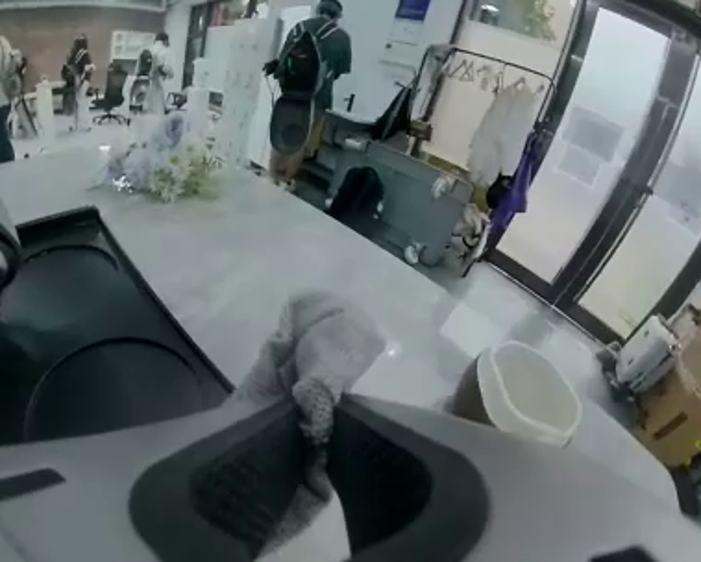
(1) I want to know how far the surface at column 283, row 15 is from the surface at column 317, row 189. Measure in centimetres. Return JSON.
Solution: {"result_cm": 189}
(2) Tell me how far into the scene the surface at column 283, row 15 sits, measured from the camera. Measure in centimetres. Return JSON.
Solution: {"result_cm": 206}
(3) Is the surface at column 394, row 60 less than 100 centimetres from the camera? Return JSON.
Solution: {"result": false}
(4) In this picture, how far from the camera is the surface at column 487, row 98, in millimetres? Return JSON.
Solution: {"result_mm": 1845}
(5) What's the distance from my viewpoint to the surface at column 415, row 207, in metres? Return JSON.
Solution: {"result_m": 1.96}
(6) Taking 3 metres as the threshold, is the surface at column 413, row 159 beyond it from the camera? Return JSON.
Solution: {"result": false}
